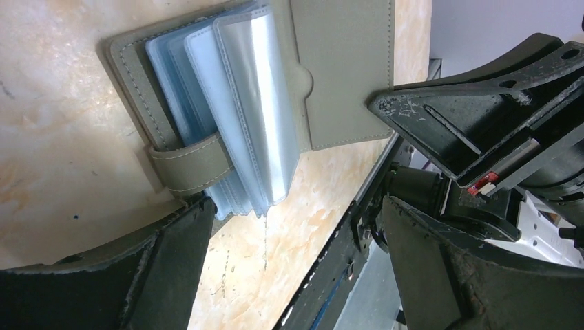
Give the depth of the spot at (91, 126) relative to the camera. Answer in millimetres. 105 millimetres.
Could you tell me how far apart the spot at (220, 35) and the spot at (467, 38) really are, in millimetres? 554 millimetres.
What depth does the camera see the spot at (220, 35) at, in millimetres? 114 millimetres.
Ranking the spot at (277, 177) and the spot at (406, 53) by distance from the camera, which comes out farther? The spot at (406, 53).
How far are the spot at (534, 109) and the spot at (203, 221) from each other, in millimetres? 196 millimetres.
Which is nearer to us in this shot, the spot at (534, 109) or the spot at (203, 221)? The spot at (203, 221).
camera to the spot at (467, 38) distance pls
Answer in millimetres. 521 millimetres.
